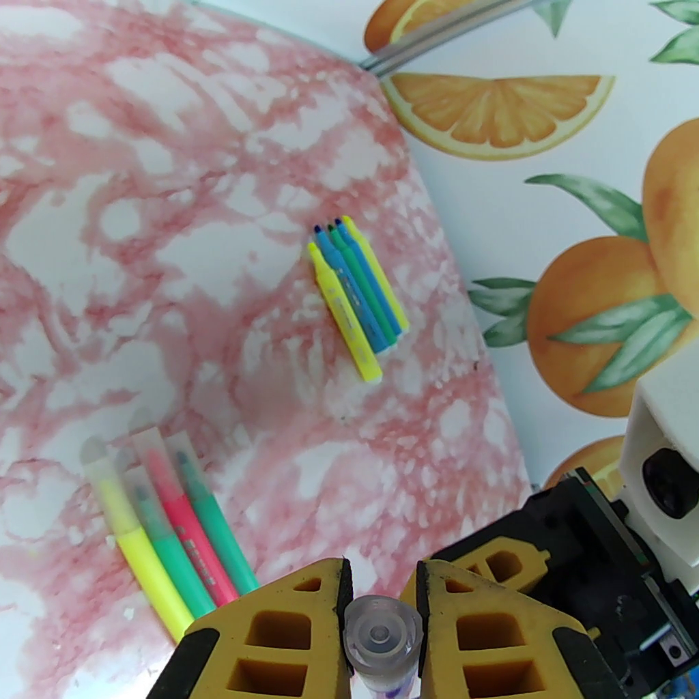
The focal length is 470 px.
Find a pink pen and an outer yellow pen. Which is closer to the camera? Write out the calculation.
Pink pen: pixel (177, 508), depth ≈ 19.5 cm
Outer yellow pen: pixel (356, 234), depth ≈ 40.4 cm
Compare the depths: 19.5 < 40.4
Answer: pink pen
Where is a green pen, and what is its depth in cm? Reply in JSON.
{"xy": [140, 491], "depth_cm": 18.3}
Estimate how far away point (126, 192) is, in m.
0.224
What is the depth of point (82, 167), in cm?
19.9
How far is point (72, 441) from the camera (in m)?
0.170
